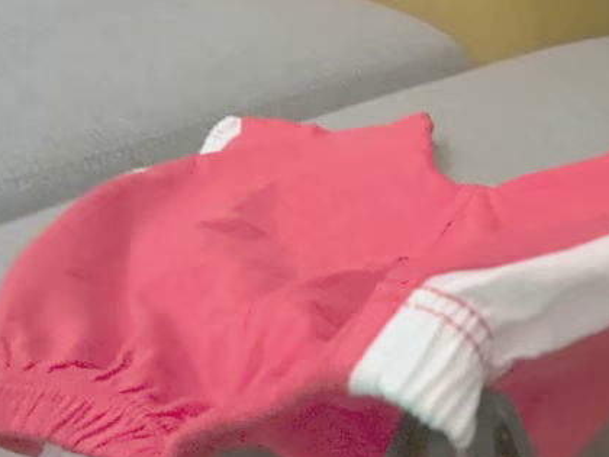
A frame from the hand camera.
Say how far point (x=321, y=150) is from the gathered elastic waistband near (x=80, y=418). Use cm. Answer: Close to 23.9 cm.
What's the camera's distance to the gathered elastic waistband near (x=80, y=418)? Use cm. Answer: About 20.3 cm from the camera.
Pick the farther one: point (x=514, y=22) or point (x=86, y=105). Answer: point (x=514, y=22)
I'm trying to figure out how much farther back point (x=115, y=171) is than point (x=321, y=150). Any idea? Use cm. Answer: 19.1 cm behind.
